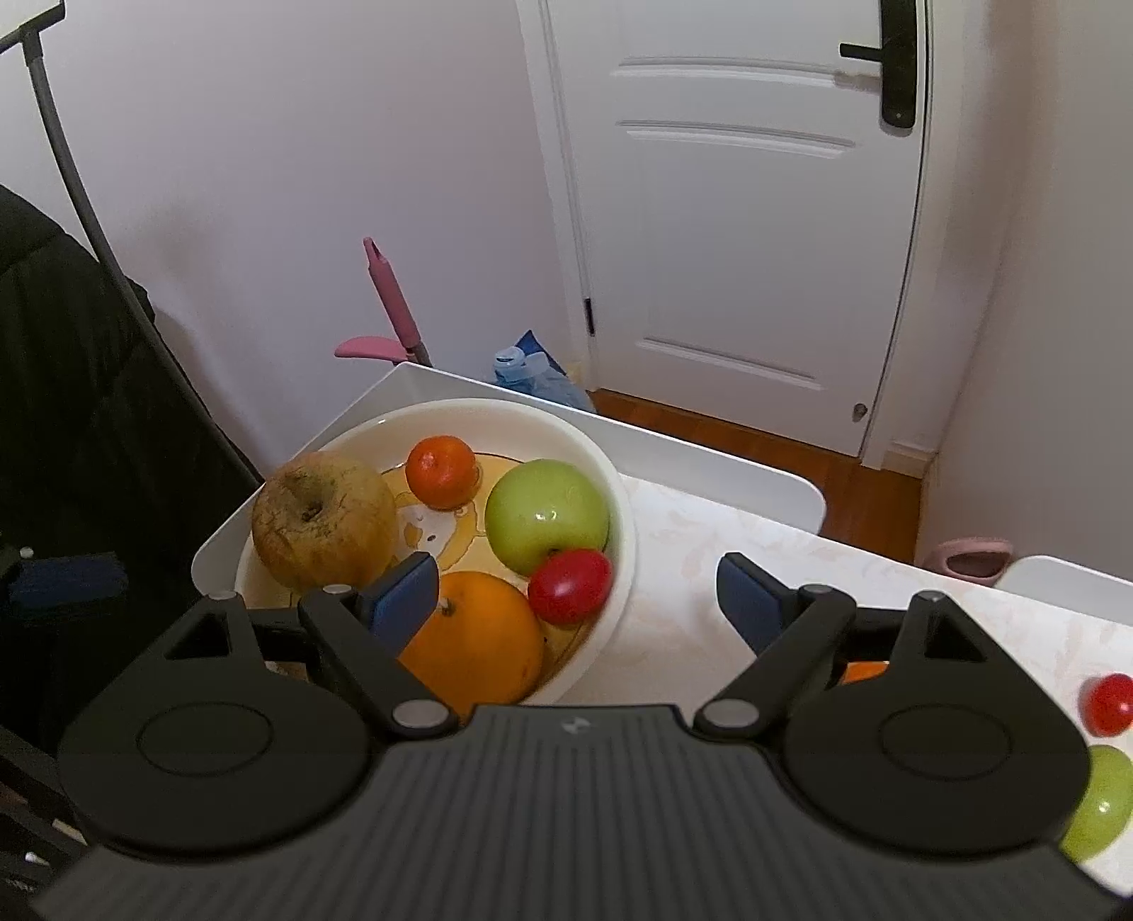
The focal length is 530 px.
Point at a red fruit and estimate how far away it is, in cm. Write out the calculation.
Position in the image: (568, 586)
Opposite edges: (527, 588), (611, 588)
Size in pixels = 611 - 527 = 84 px
Real size ≈ 3.3 cm
Distance from the camera = focal length * real size / size in pixels = 530 * 3.3 / 84 = 20.8 cm
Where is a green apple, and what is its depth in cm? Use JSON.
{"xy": [547, 516], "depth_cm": 21.6}
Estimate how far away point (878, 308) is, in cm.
94.8
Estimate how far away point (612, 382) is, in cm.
151.5
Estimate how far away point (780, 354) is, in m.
1.16
